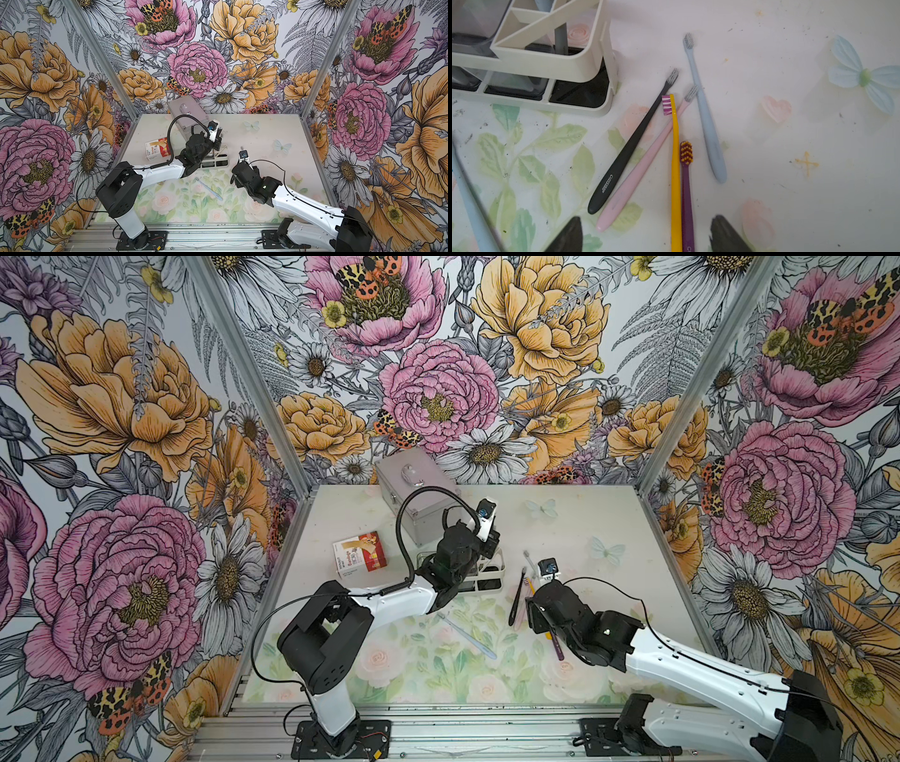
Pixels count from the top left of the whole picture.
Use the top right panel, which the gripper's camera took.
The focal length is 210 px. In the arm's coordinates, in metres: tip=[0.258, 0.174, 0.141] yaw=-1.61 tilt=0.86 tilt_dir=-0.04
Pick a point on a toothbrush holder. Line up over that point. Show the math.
Toothbrush holder: pixel (545, 66)
Spot straight below the gripper: (645, 210)
Error right in the image ≈ -0.081 m
Error up in the image ≈ 0.098 m
Image right, in the arm's axes = (cos(yaw), sin(yaw)) = (cos(-1.61), sin(-1.61)) = (-0.039, -0.999)
Image up, in the arm's axes = (-sin(yaw), cos(yaw)) = (0.999, -0.039)
Move = error right × image right + error up × image up = -0.081 × (-0.039, -0.999) + 0.098 × (0.999, -0.039) = (0.101, 0.077) m
Goal = tip + move = (0.258, 0.174) + (0.101, 0.077) = (0.359, 0.251) m
Distance to move = √(0.101² + 0.077²) = 0.127 m
Lined up to begin with (within 0.02 m)? 0.127 ≥ 0.02, so no
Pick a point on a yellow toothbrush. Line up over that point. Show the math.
Yellow toothbrush: pixel (674, 184)
Spot straight below the gripper: (645, 210)
Error right in the image ≈ 0.029 m
Error up in the image ≈ 0.023 m
Image right, in the arm's axes = (cos(yaw), sin(yaw)) = (cos(-1.61), sin(-1.61)) = (-0.039, -0.999)
Image up, in the arm's axes = (-sin(yaw), cos(yaw)) = (0.999, -0.039)
Move = error right × image right + error up × image up = 0.029 × (-0.039, -0.999) + 0.023 × (0.999, -0.039) = (0.022, -0.030) m
Goal = tip + move = (0.258, 0.174) + (0.022, -0.030) = (0.280, 0.144) m
Distance to move = √(0.022² + (-0.030)²) = 0.037 m
Lined up to begin with (within 0.02 m)? 0.037 ≥ 0.02, so no
